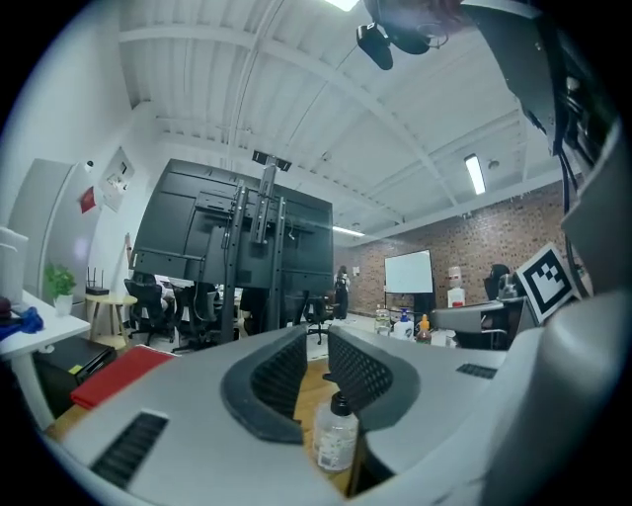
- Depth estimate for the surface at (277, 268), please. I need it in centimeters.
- 71.7 centimeters
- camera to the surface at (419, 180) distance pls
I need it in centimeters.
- 251.6 centimeters
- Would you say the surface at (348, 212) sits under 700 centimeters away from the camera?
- Yes
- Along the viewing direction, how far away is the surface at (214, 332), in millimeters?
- 1619 millimeters
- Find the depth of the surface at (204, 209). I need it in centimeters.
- 64.0 centimeters
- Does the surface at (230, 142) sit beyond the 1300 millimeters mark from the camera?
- Yes
